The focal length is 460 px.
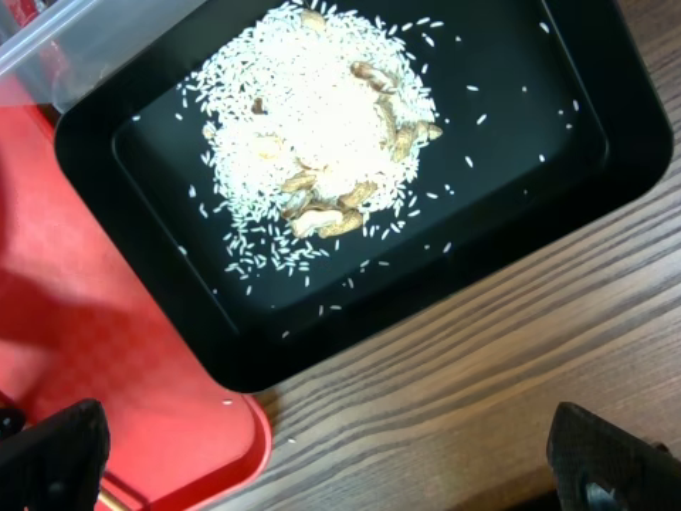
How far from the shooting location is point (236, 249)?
286 mm

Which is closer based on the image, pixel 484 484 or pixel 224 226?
pixel 224 226

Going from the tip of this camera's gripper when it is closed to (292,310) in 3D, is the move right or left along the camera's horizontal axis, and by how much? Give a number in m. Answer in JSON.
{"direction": "left", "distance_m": 0.028}

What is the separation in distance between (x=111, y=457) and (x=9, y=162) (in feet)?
0.729

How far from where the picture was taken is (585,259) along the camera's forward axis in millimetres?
274

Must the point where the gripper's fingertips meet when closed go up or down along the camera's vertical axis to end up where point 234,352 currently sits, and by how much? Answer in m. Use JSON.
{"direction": "down", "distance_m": 0.027}

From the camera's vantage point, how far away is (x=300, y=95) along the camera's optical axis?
0.255 meters

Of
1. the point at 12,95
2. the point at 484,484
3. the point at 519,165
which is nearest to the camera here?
the point at 12,95

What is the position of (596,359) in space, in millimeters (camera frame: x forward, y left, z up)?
(292, -161, -65)

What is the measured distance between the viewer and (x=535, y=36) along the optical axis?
0.242m

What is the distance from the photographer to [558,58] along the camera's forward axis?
244 mm

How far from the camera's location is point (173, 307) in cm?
26.7

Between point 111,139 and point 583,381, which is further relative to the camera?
point 583,381

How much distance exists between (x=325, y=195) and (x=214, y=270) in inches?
3.43

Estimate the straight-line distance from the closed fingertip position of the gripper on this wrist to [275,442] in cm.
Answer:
25.6

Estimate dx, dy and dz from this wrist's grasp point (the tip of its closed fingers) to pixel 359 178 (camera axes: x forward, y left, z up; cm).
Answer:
(16.9, -1.4, 7.9)

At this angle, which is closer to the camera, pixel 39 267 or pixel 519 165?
pixel 519 165

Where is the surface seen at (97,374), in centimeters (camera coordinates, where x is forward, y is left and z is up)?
(32.0, 17.3, -8.4)

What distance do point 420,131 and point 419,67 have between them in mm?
33

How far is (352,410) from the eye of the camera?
0.315 meters

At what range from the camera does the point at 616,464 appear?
0.075m

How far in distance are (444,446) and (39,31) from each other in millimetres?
319

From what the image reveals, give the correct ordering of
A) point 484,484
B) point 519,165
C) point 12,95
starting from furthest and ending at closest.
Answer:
point 484,484 → point 519,165 → point 12,95

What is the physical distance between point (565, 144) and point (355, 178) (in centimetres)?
11.7

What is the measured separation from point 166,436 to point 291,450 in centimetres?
9.2

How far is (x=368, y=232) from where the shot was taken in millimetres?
277

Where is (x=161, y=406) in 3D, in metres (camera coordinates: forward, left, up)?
(0.323, 0.128, -0.108)
